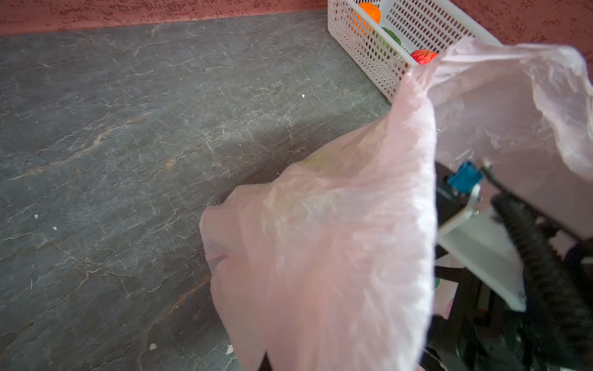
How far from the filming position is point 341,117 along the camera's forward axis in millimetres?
415

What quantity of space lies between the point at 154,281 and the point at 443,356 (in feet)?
0.926

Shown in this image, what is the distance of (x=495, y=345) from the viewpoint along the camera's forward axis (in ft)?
0.390

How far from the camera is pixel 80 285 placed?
0.233m

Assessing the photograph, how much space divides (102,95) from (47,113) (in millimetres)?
75

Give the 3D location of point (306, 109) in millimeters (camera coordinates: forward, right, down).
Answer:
(409, 24, -135)

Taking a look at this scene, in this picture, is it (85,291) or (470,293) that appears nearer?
(470,293)

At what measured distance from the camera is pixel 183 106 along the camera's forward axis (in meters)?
0.366

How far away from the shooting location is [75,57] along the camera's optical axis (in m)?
0.378

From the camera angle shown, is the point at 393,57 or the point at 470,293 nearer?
the point at 470,293

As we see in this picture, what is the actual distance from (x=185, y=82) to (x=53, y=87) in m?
0.200

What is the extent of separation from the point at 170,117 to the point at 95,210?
166 mm

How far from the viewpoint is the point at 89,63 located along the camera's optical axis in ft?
1.237

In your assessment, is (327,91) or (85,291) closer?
(85,291)

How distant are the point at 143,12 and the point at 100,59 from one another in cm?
15.6

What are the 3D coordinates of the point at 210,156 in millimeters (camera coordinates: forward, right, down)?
(330, -132, -40)

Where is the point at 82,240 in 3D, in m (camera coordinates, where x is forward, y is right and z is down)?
(0.252, -0.257, 0.064)

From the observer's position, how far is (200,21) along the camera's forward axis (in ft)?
1.575

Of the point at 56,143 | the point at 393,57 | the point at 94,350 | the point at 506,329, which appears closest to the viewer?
the point at 506,329

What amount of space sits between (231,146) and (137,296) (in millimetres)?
221

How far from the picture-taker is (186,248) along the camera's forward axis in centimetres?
26.7

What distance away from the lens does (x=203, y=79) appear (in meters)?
0.402

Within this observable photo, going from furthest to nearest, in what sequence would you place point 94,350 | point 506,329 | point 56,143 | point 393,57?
point 393,57 → point 56,143 → point 94,350 → point 506,329
